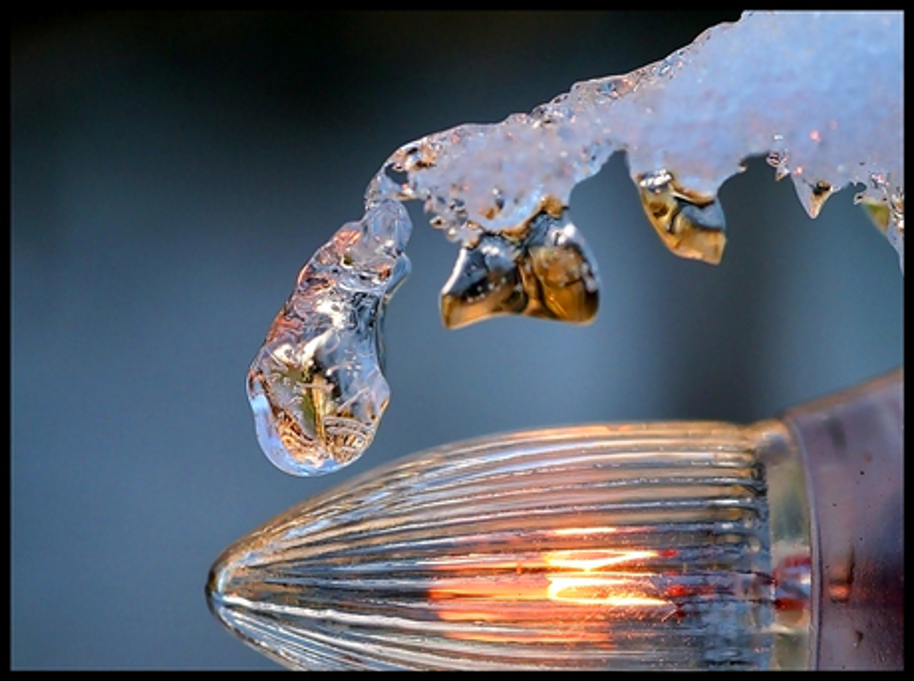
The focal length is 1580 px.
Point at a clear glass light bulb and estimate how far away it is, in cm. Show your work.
Location: (595, 550)
Endpoints: (207, 586), (899, 521)
Size in the image = sqrt((899 - 207)^2 + (586 - 521)^2) = 695 px
Actual size: about 3.4 cm
Depth = focal length * actual size / size in the image = 1580 * 3.4 / 695 = 7.7 cm
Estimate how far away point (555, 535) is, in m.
0.078
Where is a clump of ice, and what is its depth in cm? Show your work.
Location: (688, 124)
Endpoints: (370, 183), (903, 88)
Size in the image = sqrt((903 - 370)^2 + (183 - 88)^2) = 541 px
Actual size: about 2.5 cm
Depth = focal length * actual size / size in the image = 1580 * 2.5 / 541 = 7.3 cm
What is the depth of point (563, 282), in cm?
7.3
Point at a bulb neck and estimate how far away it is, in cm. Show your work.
Location: (855, 525)
Endpoints: (855, 390), (859, 668)
Size in the image = sqrt((859 - 855)^2 + (668 - 390)^2) = 278 px
Actual size: about 1.3 cm
Depth = focal length * actual size / size in the image = 1580 * 1.3 / 278 = 7.4 cm
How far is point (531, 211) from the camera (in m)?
0.072
